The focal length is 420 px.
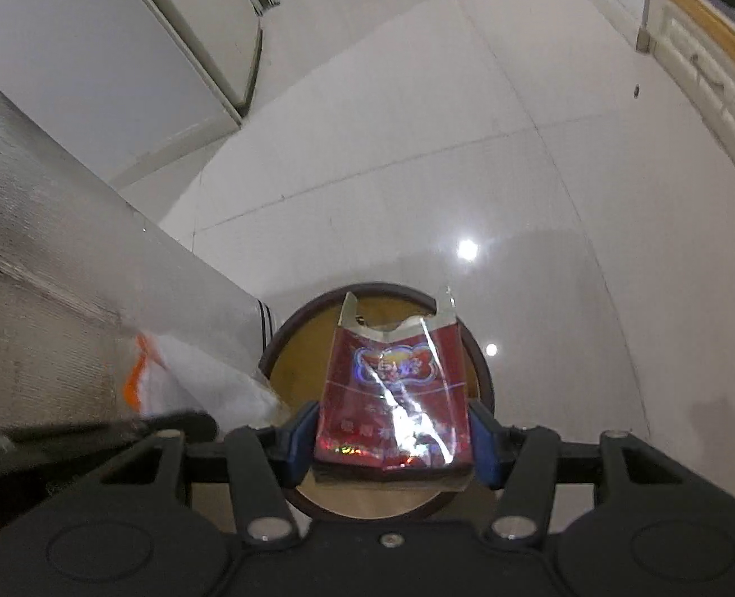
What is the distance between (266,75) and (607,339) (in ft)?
3.64

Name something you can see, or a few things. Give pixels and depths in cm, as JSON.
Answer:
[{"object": "torn red cigarette pack", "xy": [396, 397], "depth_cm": 13.2}, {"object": "fridge", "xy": [123, 29], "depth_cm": 65.9}, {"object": "plastic bag", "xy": [183, 382], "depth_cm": 22.7}]

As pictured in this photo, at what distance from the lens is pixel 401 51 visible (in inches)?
37.11

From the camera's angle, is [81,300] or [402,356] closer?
[402,356]

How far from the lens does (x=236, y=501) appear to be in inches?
2.52

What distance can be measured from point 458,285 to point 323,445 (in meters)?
0.58

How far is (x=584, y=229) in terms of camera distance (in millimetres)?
633

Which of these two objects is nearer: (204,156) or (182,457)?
(182,457)

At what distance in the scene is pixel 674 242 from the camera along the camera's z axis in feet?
1.87

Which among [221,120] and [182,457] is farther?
[221,120]

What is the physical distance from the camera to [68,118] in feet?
2.68

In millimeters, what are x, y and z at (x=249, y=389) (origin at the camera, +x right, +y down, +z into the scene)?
(-70, 54, 237)

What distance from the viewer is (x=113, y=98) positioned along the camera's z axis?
2.683ft

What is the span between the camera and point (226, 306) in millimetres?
619

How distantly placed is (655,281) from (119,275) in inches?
29.74

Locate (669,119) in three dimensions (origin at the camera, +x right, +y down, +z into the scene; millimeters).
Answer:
(627, -386, 649)

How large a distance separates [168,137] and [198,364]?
38.98 inches

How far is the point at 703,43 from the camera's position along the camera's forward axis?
491 mm
